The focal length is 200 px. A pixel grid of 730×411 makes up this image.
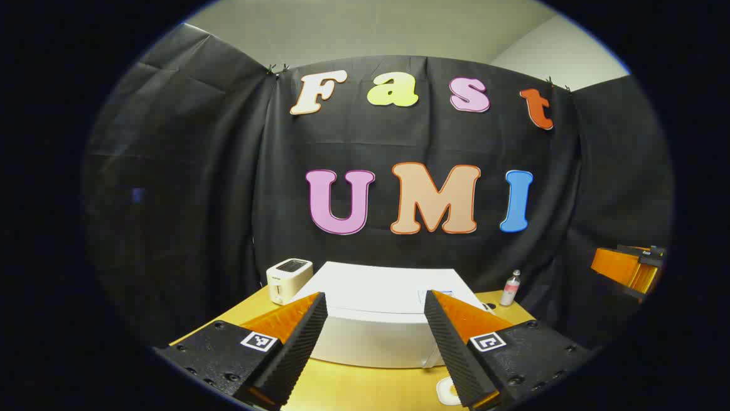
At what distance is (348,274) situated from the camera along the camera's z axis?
490 mm

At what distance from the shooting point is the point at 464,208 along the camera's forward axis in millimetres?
705

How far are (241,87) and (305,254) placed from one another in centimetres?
102.9

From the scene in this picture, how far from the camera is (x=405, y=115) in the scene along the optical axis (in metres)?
0.76

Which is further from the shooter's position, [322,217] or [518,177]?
[322,217]

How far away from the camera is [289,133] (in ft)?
2.94

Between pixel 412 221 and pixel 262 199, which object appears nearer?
pixel 412 221

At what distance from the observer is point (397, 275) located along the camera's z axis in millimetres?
499

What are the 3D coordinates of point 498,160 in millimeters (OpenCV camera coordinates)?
(542, -208, 667)

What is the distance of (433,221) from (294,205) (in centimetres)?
61.7

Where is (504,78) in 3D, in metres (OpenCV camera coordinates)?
(0.703, -0.742, 0.635)

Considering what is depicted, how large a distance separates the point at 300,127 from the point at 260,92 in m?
0.40

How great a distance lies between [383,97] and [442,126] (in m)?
0.31

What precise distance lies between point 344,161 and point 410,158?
0.28 metres

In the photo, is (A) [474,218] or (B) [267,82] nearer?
(A) [474,218]

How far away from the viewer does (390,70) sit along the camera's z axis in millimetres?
780

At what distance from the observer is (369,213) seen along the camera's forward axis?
80.1 centimetres

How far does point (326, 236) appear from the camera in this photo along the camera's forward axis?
0.87 m

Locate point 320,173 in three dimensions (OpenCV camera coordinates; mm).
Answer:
(-197, -158, 858)

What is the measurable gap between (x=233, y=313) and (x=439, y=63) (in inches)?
59.21

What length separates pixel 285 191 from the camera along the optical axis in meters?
0.90
